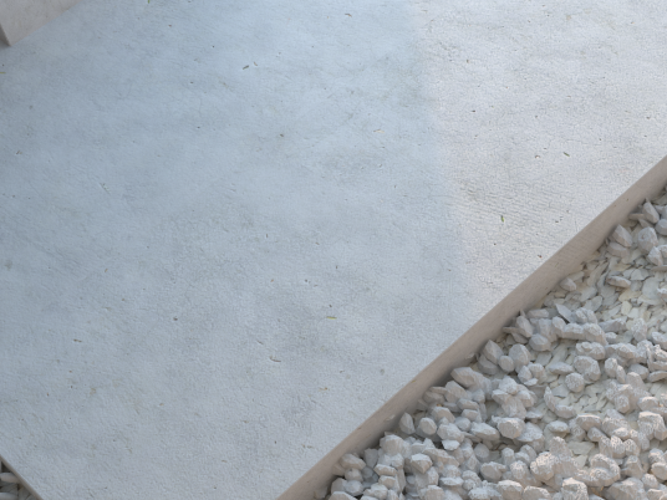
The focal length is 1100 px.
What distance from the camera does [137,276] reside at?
254cm

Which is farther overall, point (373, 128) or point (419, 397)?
point (373, 128)

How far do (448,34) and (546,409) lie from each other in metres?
1.13

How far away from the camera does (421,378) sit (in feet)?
7.42

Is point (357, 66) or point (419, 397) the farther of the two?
point (357, 66)

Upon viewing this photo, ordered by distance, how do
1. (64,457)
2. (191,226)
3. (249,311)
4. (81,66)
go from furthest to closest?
(81,66)
(191,226)
(249,311)
(64,457)

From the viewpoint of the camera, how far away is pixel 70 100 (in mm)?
3003

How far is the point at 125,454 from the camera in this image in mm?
2211

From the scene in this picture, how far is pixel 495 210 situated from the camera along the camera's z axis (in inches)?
99.3

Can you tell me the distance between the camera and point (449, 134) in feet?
8.89

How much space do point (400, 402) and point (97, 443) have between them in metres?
0.63

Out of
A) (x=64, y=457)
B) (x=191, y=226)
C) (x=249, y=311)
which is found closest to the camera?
(x=64, y=457)

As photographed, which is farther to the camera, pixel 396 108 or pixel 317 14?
pixel 317 14

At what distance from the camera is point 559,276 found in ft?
8.15

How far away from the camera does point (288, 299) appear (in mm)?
2432

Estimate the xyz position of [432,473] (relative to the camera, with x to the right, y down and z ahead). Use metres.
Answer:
(0.20, 0.44, 2.13)

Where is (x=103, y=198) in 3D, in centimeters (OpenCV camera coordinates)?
(-56, -12, 273)

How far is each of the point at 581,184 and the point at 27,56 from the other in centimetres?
157

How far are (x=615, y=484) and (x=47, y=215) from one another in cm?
149

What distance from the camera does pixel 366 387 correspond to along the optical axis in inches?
88.2

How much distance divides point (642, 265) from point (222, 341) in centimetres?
96

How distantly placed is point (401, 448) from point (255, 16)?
143 cm

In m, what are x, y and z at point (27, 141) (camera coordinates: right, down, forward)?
(-0.78, -0.27, 2.92)
